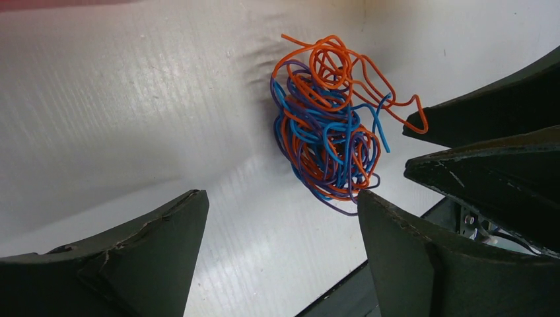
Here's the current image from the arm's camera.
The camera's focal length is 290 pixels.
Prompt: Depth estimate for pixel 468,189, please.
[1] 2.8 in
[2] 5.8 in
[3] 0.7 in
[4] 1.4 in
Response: 2

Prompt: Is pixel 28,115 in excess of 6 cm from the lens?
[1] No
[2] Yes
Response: 2

